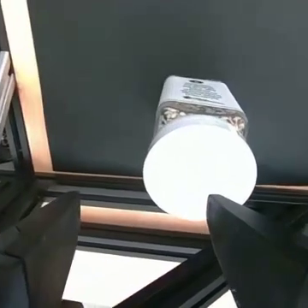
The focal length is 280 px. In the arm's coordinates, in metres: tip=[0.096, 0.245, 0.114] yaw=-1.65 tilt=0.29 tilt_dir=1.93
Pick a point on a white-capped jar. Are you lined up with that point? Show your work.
White-capped jar: pixel (199, 146)
Going straight down, the gripper lands at: (149, 192)
Gap right in the picture ≈ 0.017 m
Gap up in the picture ≈ 0.021 m
Picture right, in the arm's axes = (cos(yaw), sin(yaw)) = (cos(-1.65), sin(-1.65)) = (-0.079, -0.997)
Picture up, in the arm's axes = (-sin(yaw), cos(yaw)) = (0.997, -0.079)
Move = gap right × picture right + gap up × picture up = 0.017 × (-0.079, -0.997) + 0.021 × (0.997, -0.079) = (0.020, -0.019) m
Goal = tip + move = (0.096, 0.245) + (0.020, -0.019) = (0.116, 0.226) m
Length of the move = √(0.020² + (-0.019)²) = 0.028 m
Lined up (within 0.02 m)? 0.028 ≥ 0.02, so no
